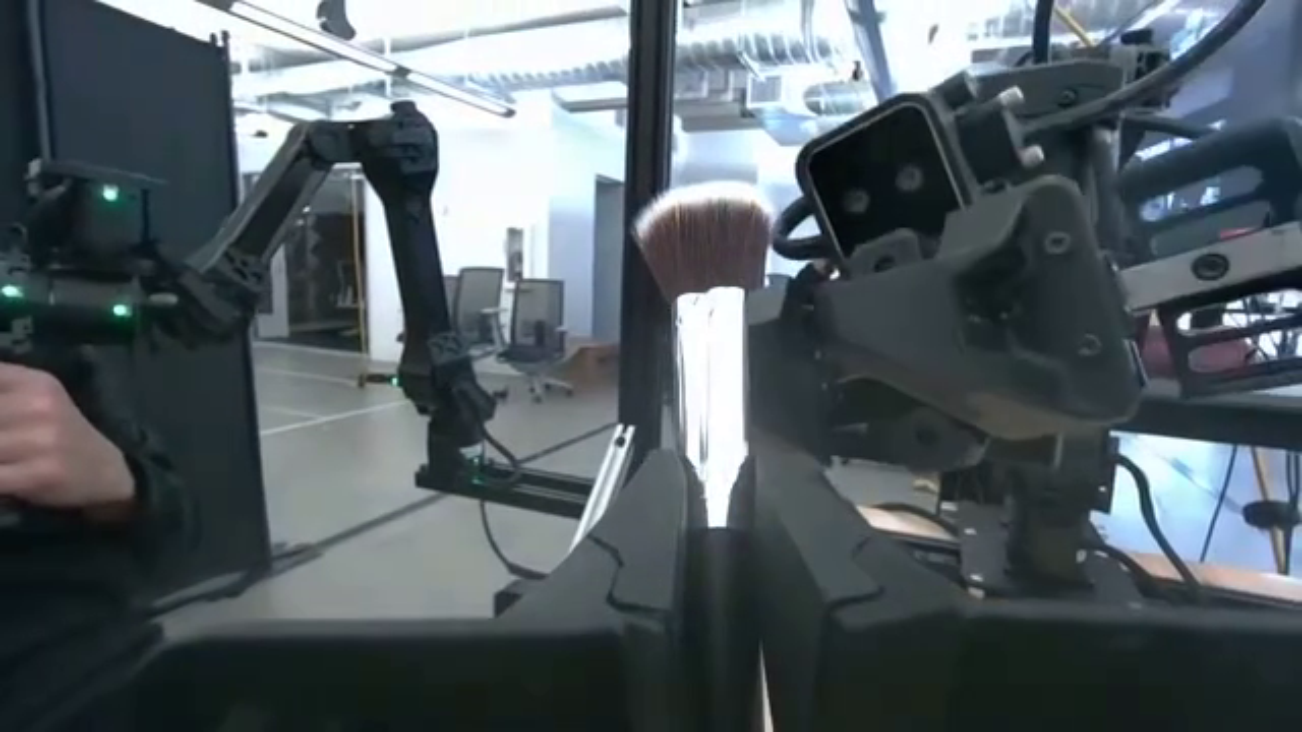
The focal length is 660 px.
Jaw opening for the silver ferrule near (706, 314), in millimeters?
Around 11mm.
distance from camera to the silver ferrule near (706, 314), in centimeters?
Around 11.5cm.
